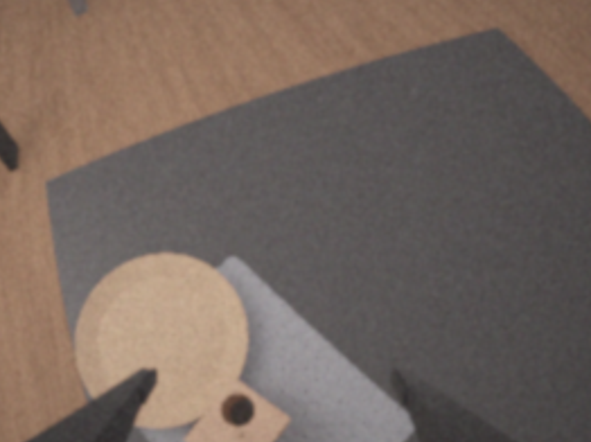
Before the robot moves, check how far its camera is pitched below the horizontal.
61 degrees
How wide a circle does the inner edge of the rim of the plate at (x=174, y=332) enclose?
26.1 cm
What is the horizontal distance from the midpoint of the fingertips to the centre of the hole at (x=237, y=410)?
6.4 cm
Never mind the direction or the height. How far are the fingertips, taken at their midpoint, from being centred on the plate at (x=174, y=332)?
22.3 cm
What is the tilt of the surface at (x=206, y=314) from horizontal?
0 degrees
